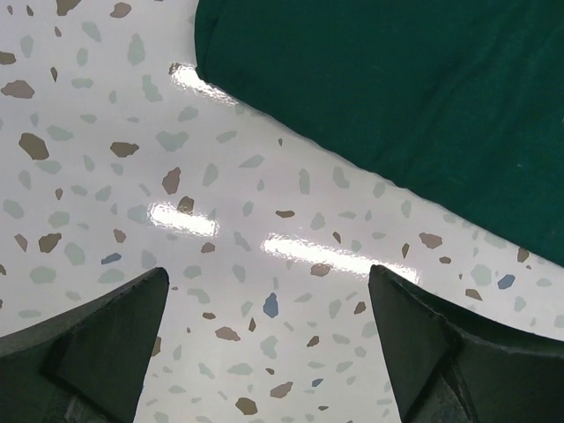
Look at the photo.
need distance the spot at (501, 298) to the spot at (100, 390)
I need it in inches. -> Approx. 12.2 inches.
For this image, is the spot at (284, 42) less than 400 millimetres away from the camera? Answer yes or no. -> Yes.
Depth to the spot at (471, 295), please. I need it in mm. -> Approx. 290 millimetres.
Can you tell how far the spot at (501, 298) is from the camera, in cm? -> Approx. 29.2 centimetres.
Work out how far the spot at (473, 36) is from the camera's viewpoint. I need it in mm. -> Approx. 239 millimetres.
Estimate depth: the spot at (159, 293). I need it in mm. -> Approx. 136 millimetres.
